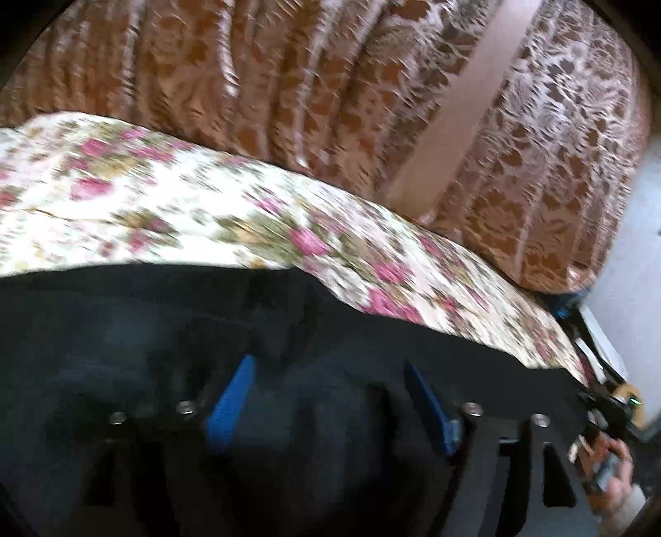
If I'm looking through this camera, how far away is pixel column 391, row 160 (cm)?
About 44.8 cm.
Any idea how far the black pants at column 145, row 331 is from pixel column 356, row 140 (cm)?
About 44.4 cm.
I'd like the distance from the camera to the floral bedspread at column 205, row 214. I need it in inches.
About 8.2 in.
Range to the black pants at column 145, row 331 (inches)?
About 3.8 in.
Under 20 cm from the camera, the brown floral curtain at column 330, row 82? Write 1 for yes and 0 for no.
0
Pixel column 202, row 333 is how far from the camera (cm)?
About 11.1 cm.
